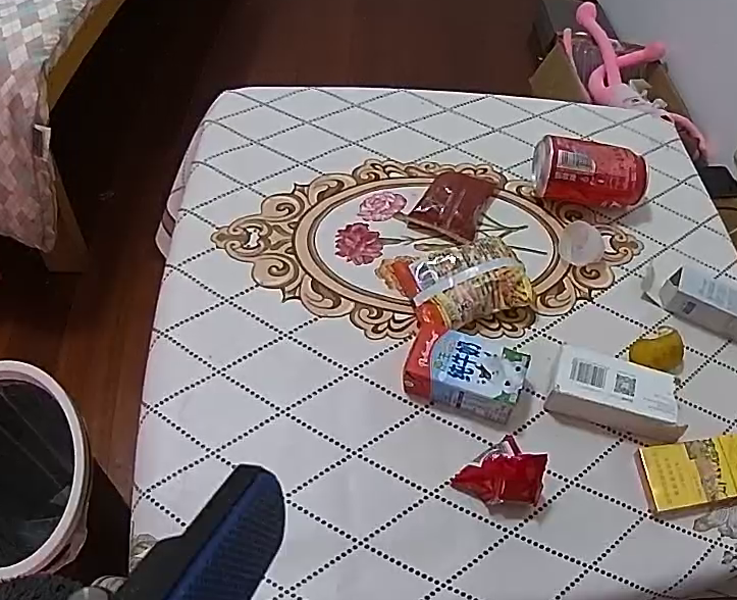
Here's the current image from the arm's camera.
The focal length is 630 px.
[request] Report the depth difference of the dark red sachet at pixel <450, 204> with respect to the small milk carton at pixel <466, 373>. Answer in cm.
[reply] 12.9 cm
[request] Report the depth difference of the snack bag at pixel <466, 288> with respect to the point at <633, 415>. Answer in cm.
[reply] 6.7 cm
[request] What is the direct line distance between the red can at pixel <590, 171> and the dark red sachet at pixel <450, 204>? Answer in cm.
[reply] 14.0 cm
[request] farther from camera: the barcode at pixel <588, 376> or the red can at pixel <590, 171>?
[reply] the red can
